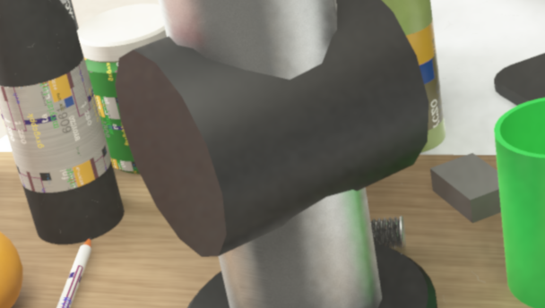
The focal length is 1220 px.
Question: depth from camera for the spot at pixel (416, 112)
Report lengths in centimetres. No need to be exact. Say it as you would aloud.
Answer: fifty-six centimetres

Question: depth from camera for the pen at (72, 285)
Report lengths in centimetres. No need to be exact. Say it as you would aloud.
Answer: seventy-four centimetres

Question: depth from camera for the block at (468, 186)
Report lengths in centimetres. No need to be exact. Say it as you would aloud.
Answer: seventy-five centimetres

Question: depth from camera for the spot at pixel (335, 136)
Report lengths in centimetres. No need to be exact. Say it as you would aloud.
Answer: fifty-four centimetres

